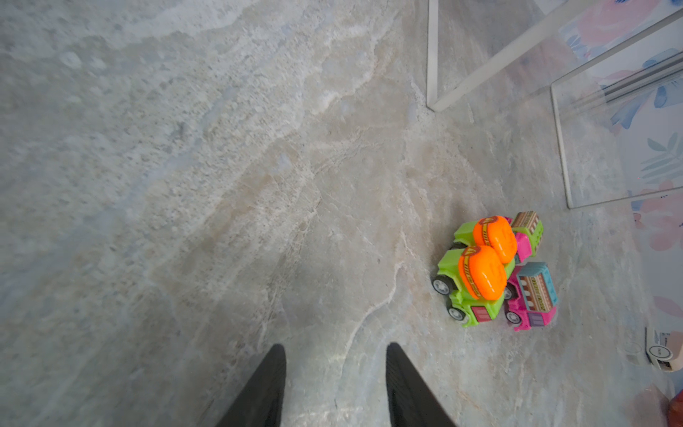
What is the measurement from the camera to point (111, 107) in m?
0.10

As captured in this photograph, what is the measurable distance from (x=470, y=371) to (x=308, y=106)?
0.20 meters

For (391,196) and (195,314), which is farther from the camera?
(391,196)

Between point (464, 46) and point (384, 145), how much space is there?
0.610 ft

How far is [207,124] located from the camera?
0.11m

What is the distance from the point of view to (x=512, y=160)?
0.27 m

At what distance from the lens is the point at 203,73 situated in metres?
0.12

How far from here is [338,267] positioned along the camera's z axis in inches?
5.26

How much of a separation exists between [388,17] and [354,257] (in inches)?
7.49

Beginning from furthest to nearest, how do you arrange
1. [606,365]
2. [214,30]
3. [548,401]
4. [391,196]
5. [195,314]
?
[606,365] → [548,401] → [391,196] → [214,30] → [195,314]

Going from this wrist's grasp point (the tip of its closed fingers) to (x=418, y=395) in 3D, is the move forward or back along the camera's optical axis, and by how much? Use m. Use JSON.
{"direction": "back", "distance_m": 0.027}

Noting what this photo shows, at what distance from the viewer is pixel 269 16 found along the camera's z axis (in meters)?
0.14

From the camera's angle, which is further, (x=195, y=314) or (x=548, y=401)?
(x=548, y=401)

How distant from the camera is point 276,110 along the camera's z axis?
0.13 meters

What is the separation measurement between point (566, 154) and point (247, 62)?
0.47 metres

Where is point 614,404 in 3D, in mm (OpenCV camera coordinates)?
(343, 213, 293)

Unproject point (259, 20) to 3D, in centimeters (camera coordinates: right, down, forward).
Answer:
(-4.4, -10.6, 13.7)

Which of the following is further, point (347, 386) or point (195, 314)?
point (347, 386)

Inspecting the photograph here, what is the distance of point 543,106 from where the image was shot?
35.6 centimetres

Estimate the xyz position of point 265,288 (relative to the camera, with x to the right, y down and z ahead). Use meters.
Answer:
(-0.033, 0.031, 0.112)

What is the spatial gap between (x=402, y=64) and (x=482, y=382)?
0.785 feet

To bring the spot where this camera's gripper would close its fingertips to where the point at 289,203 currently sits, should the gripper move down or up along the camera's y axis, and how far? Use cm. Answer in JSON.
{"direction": "up", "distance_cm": 5.8}

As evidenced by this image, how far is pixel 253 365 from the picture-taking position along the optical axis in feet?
0.34

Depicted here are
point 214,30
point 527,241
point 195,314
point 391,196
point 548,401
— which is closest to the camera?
point 195,314

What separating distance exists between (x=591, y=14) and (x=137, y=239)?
801 millimetres

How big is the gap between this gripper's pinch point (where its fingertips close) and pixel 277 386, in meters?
0.02

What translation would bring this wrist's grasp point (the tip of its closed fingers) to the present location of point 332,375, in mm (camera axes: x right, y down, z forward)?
(-1, 23, 27)
